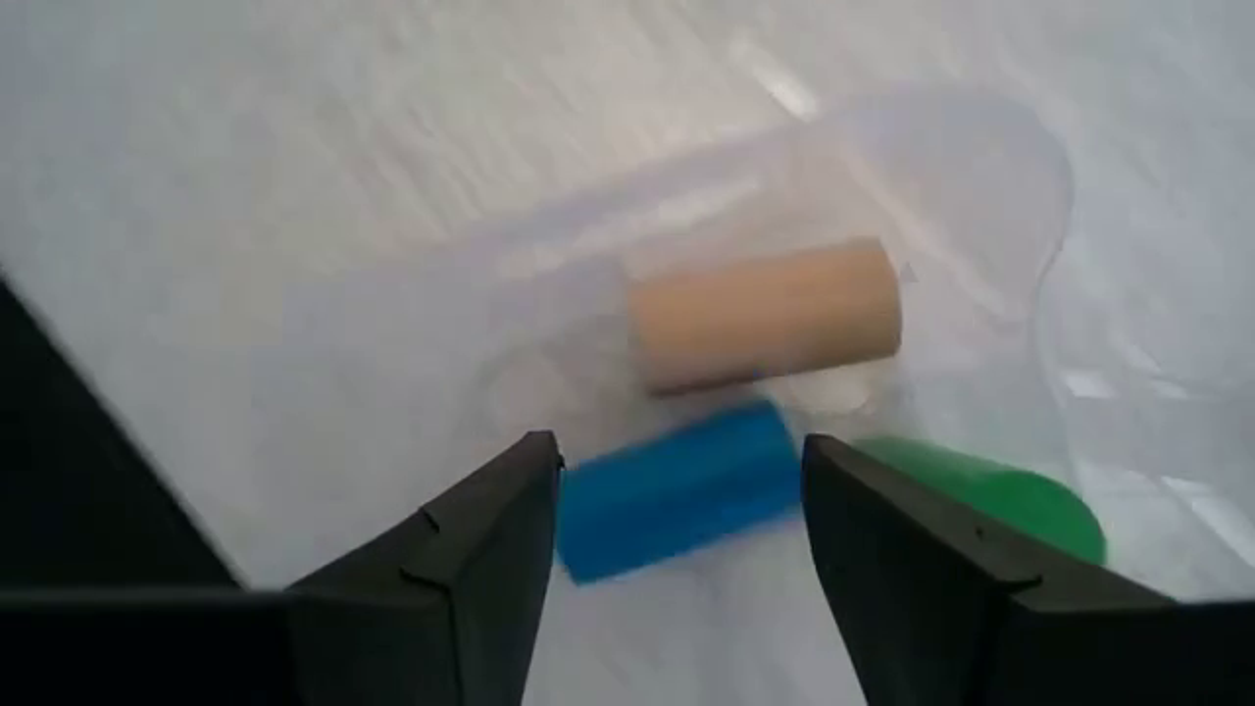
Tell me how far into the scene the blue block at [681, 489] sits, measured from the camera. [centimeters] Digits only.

14.3

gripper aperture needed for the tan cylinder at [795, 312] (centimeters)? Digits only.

2.7

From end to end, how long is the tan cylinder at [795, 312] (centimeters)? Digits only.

5.9

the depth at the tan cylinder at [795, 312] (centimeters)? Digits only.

14.4

